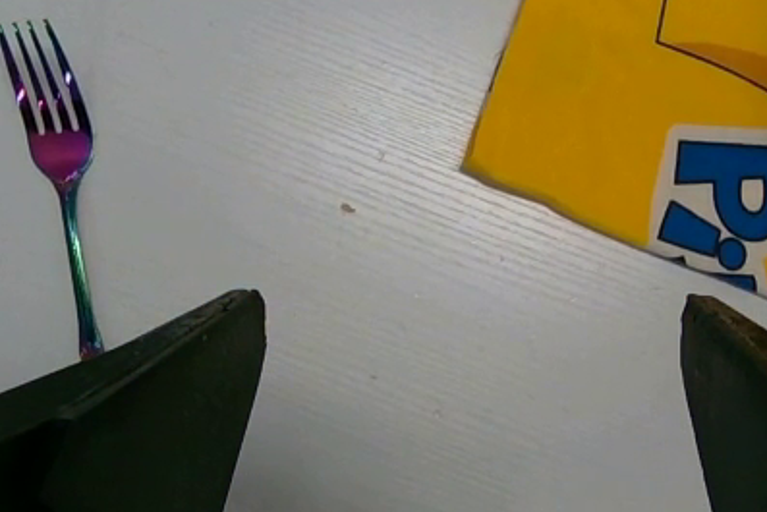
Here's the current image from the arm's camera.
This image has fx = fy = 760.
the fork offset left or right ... 188 mm to the left
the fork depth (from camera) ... 332 mm
